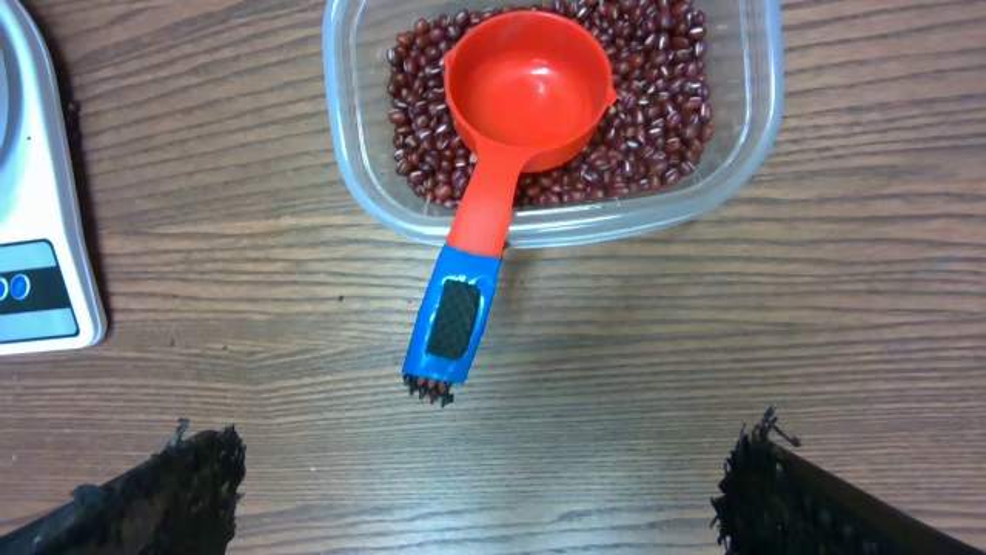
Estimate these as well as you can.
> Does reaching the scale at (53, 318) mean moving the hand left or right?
Hmm, left.
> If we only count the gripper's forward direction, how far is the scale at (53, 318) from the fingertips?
Around 6.6 in forward.
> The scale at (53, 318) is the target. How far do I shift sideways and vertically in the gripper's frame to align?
The gripper should go 9.6 in left and 2.6 in down.
